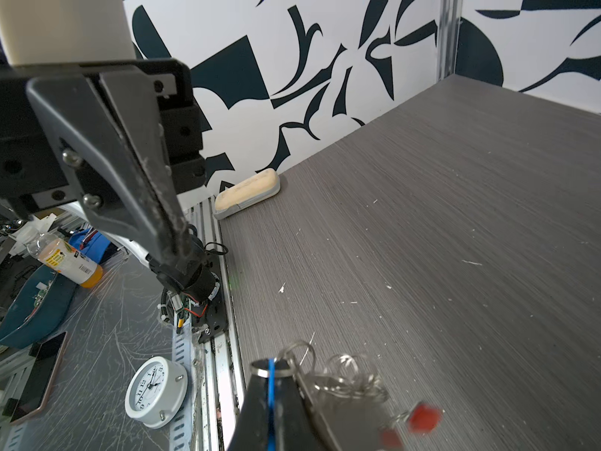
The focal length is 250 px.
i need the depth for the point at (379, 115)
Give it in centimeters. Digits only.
77.9
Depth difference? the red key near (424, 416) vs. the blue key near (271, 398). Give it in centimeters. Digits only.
21.5
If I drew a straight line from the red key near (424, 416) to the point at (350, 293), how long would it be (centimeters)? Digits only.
16.5
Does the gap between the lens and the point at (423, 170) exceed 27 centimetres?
yes
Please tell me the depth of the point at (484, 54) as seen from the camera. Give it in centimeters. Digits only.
65.2
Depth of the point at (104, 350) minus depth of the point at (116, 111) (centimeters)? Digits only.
38.9
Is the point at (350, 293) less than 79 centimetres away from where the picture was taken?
yes
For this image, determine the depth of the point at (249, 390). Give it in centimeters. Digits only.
7.4
